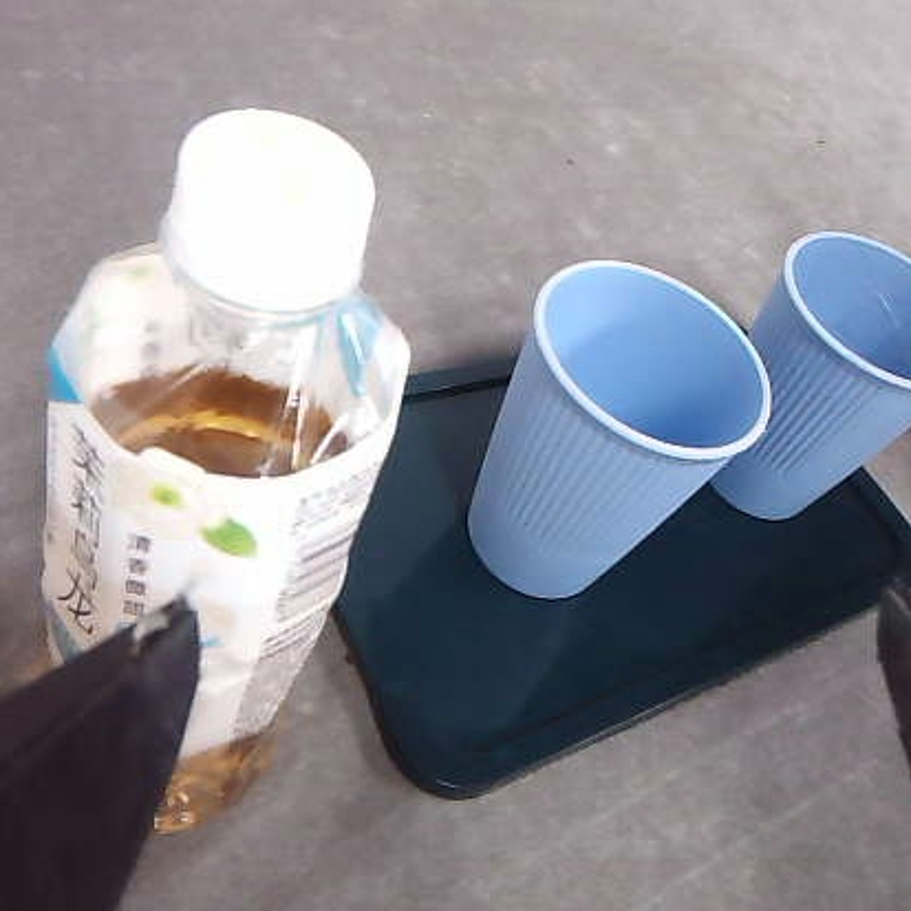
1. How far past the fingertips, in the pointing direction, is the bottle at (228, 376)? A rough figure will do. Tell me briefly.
Approximately 2 inches.
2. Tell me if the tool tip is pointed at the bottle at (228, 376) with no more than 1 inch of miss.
no
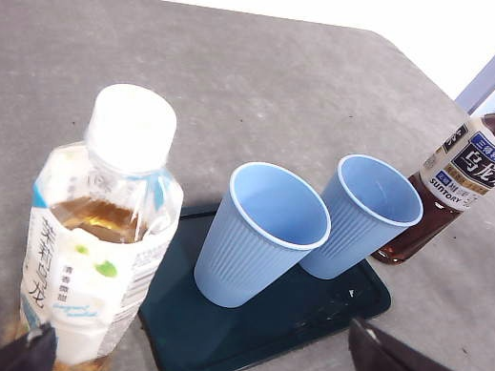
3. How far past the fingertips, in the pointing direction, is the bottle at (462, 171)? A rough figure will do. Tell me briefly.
Approximately 11 inches.
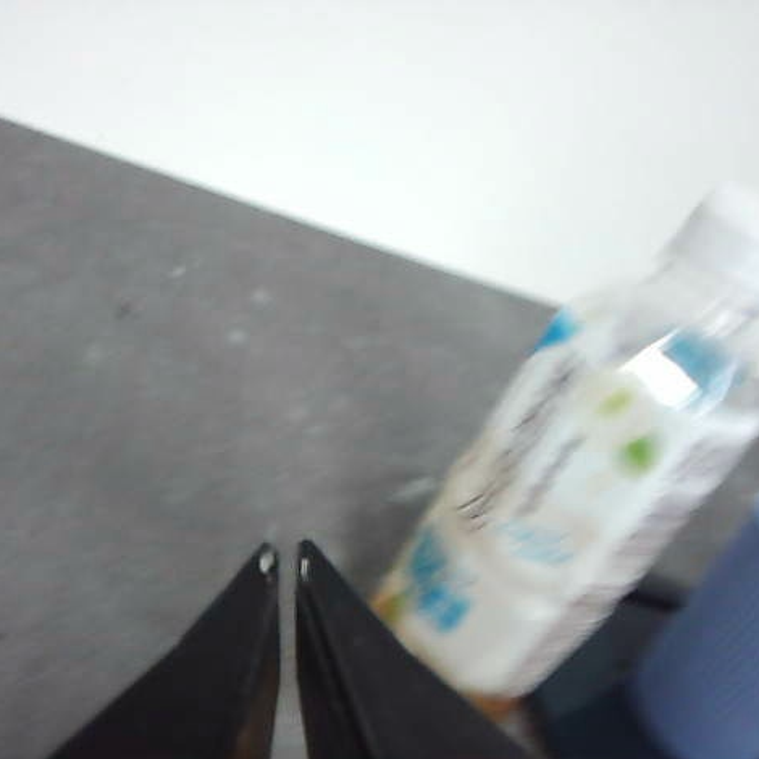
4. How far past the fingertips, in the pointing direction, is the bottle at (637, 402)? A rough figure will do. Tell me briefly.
Approximately 3 inches.
